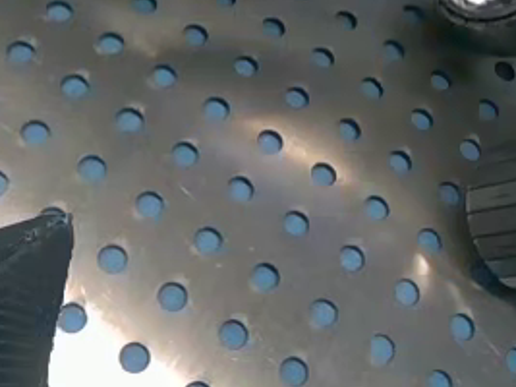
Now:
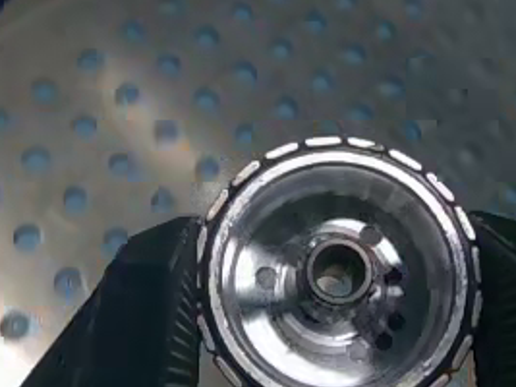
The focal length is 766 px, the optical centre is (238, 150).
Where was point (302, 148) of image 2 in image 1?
moved
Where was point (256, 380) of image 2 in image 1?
moved
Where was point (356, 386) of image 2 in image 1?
moved
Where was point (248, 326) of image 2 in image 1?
moved
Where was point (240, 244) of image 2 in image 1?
moved
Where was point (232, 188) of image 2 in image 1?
moved
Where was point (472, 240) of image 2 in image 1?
on the gripper
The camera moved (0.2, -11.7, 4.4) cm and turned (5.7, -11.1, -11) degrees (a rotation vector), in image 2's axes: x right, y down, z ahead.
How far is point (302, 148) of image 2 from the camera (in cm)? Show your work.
Match in image 1: it moved, so can't triangulate
Depth ~ 9.8 cm
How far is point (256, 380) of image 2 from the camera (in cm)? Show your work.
Match in image 1: it moved, so can't triangulate
Depth ~ 9.2 cm
